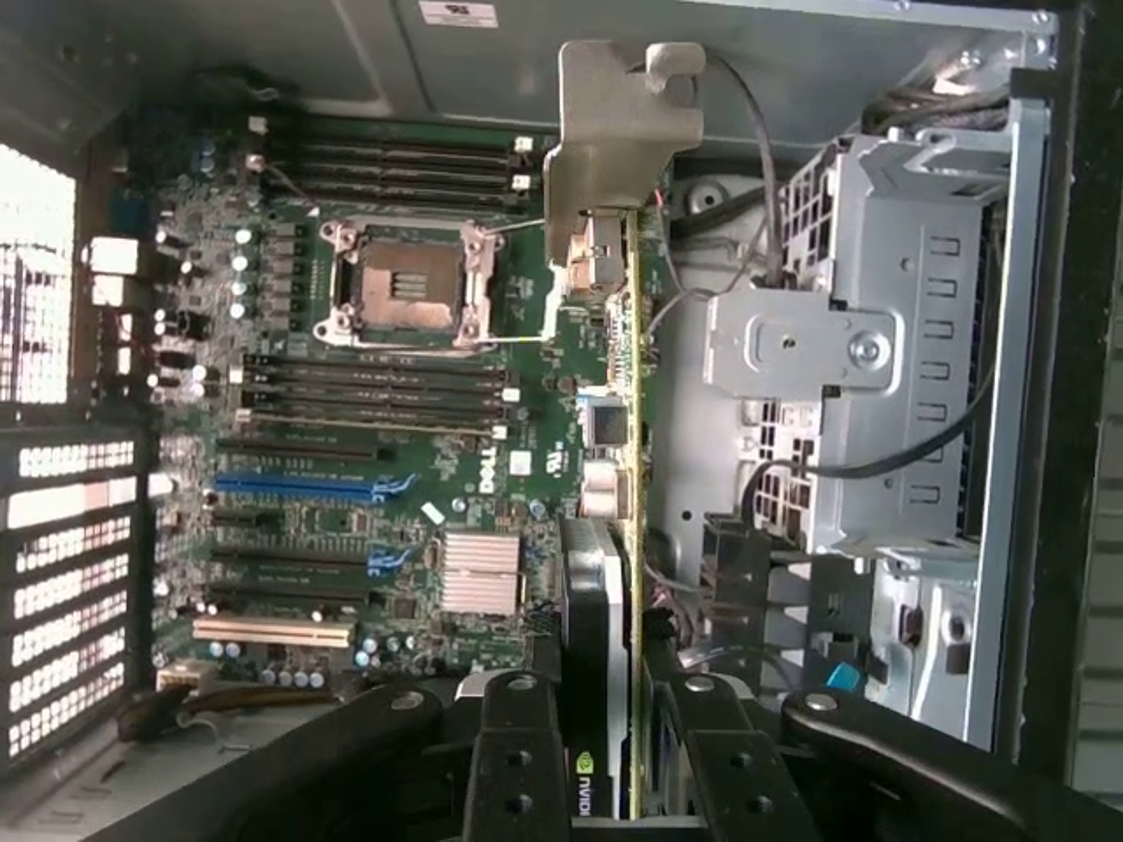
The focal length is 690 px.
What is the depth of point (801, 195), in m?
0.359
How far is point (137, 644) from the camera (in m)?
0.388
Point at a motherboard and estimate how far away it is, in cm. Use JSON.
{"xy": [392, 395], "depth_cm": 38.4}
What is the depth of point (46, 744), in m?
0.317
